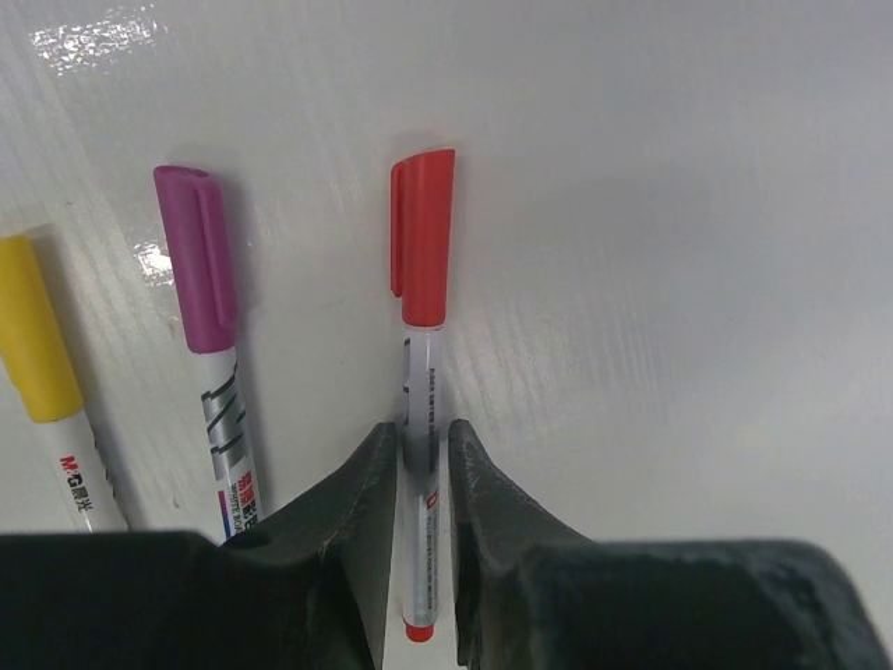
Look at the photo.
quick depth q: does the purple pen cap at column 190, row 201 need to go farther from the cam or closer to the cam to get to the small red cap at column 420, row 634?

Farther

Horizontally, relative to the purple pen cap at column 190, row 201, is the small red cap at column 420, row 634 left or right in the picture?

Right

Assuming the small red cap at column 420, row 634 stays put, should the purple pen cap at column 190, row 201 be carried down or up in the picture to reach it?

Down

